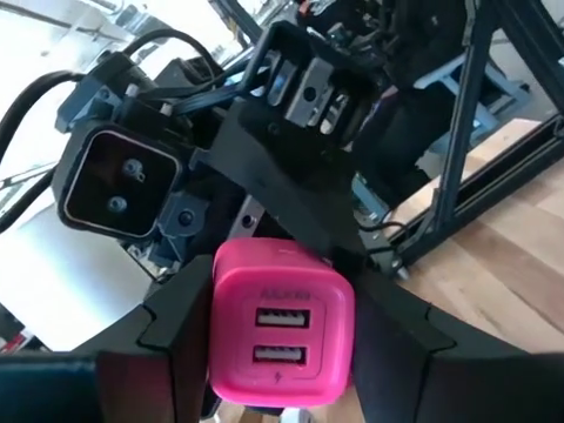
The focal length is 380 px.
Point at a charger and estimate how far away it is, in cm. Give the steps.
Position in the image: (282, 320)
Endpoints: (212, 319), (353, 327)
Apparent size = √((353 - 212)² + (327 - 319)²) = 141 px
True size ≈ 3.1 cm
Depth = focal length × true size / apparent size = 380 × 3.1 / 141 = 8.4 cm
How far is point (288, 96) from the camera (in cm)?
16.5
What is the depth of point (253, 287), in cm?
8.1
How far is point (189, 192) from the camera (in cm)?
17.8
